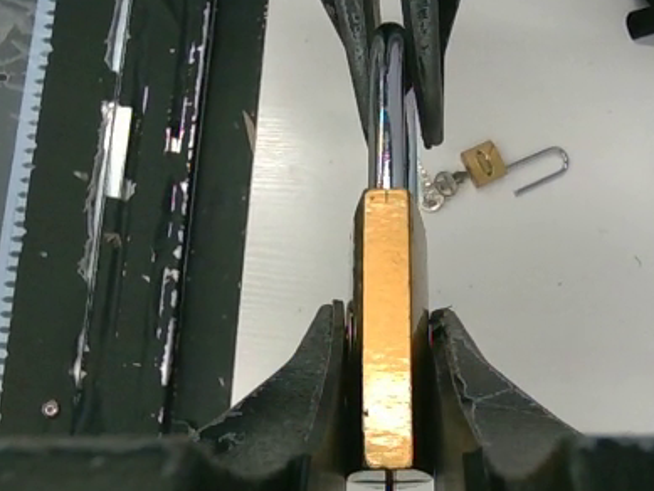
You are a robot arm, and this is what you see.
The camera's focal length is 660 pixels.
**What depth would a depth sensor at the camera report for the point at <135, 306>, in cm?**
The camera is separated from the point at <135, 306> by 49.1 centimetres.

**For this image, determine the depth of the point at <436, 253>. (Unit: cm)**
Along the camera's viewing axis, the point at <436, 253> is 49.7 centimetres out.

**Range to the point at <535, 83>, in cm?**
The camera sees the point at <535, 83> at a depth of 51.5 centimetres.

